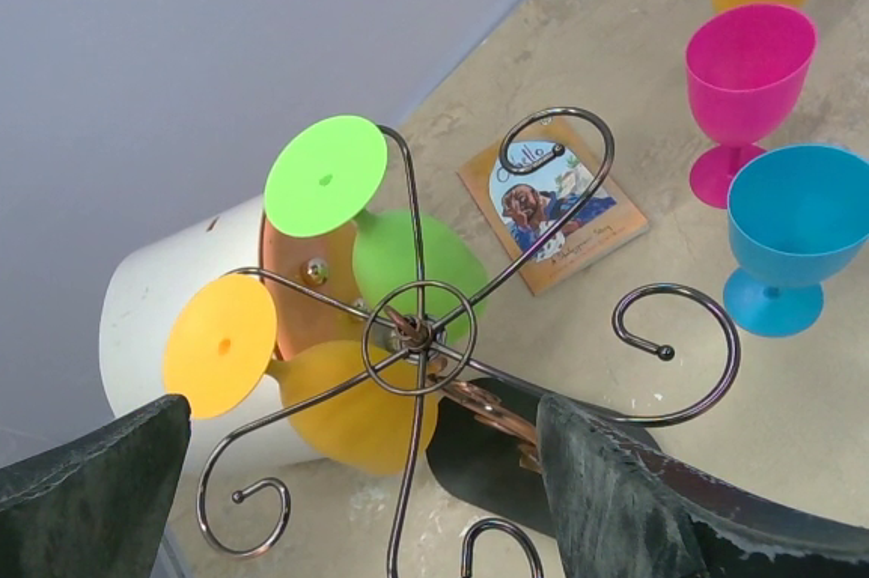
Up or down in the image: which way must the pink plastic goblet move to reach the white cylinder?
down

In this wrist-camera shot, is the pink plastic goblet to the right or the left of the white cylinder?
right

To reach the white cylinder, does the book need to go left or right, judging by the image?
left

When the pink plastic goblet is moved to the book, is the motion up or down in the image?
down

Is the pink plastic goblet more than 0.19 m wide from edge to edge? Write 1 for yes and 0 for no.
0

